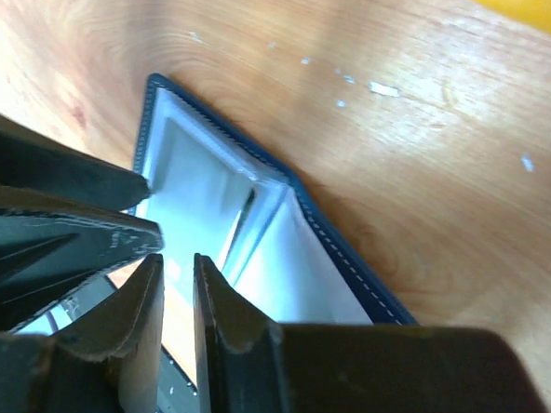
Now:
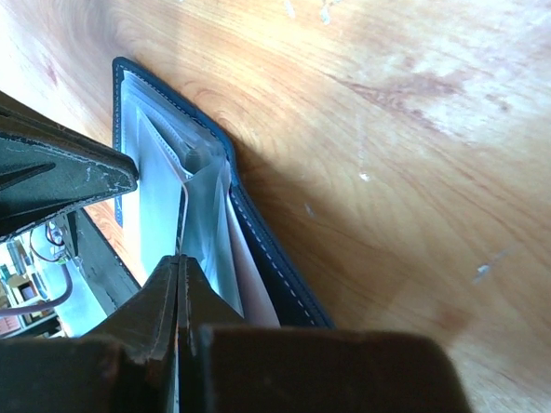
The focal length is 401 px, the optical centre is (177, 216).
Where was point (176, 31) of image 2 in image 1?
[319, 131]
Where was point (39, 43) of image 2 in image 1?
[66, 80]
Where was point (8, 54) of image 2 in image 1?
[6, 77]
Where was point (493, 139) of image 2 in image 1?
out of view
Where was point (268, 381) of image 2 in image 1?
on the gripper
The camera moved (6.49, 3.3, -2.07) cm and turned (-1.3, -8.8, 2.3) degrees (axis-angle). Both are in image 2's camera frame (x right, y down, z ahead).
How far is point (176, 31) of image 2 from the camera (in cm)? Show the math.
Same point in image 1: (319, 131)
Lens distortion: small
Corrected for the turn = (319, 131) rotated by (1.3, 8.8, -2.3) degrees = (390, 108)
Parallax in x = 390 - 176 = 214 px
Pixels from centre = 390 - 177 = 213 px
Depth = (focal length · move right - pixels from centre · move ahead) / parallax = (401 · 6.49 - 213 · (-2.07)) / 214 = (2602.49 - (-440.91)) / 214 = 3043.4 / 214 = 14.2 cm
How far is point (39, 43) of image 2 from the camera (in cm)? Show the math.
Same point in image 1: (66, 80)
Lens distortion: small
Corrected for the turn = (66, 80) rotated by (1.3, 8.8, -2.3) degrees = (124, 77)
Parallax in x = 124 - 39 = 85 px
Pixels from centre = 124 - 177 = -53 px
Depth = (focal length · move right - pixels from centre · move ahead) / parallax = (401 · 6.49 - (-53) · (-2.07)) / 85 = (2602.49 - 109.71) / 85 = 2492.78 / 85 = 29.3 cm
